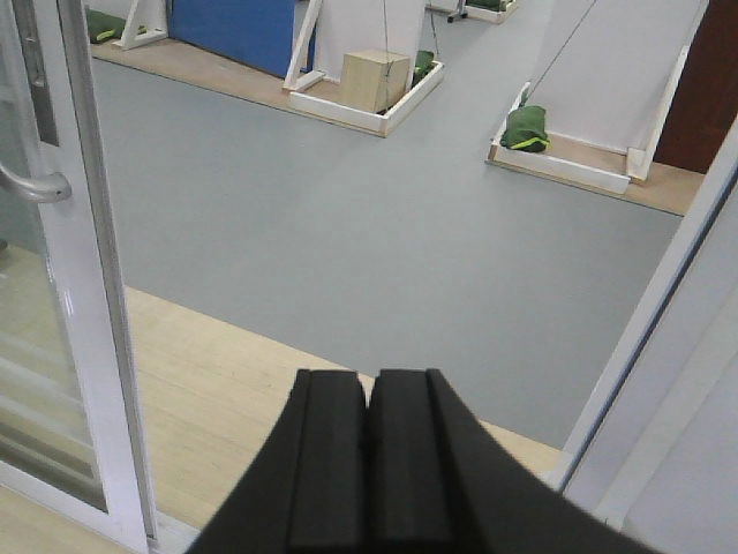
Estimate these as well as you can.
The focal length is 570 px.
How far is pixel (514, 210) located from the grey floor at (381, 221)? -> It's about 594 millimeters.
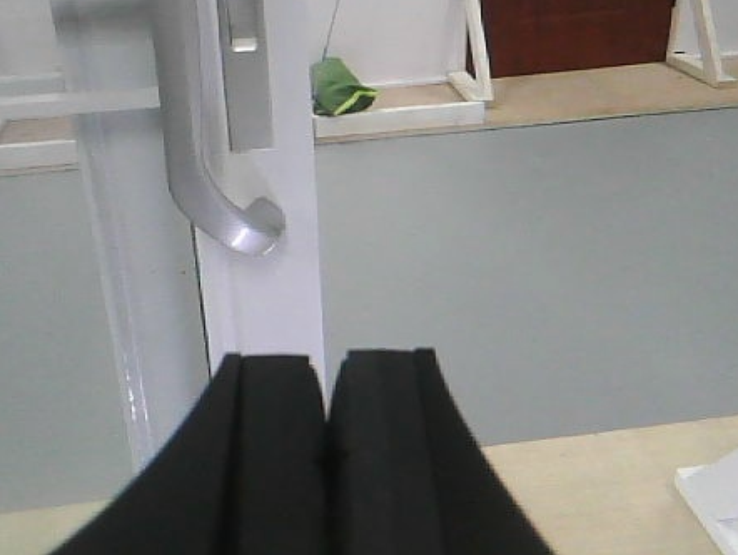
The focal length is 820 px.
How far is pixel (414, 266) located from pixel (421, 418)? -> It's about 1930 millimeters.
